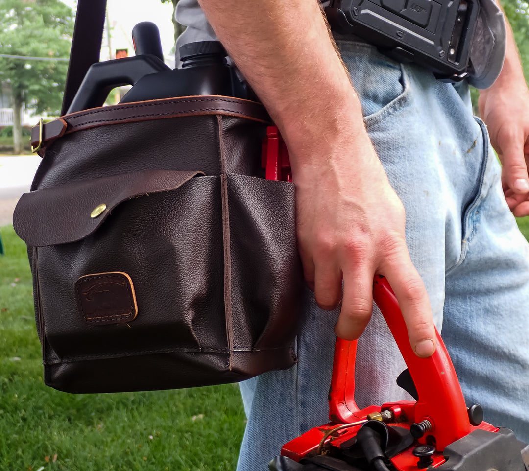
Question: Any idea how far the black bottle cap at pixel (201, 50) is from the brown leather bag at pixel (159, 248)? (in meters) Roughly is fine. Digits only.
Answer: 0.20

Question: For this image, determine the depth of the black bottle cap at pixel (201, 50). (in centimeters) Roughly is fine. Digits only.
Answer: 83

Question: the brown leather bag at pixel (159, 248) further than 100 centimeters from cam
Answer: no

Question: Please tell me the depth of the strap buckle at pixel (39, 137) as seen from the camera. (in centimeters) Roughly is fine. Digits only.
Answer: 83

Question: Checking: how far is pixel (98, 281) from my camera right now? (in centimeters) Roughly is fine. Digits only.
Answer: 76

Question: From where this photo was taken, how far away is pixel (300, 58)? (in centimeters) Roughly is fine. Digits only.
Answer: 77

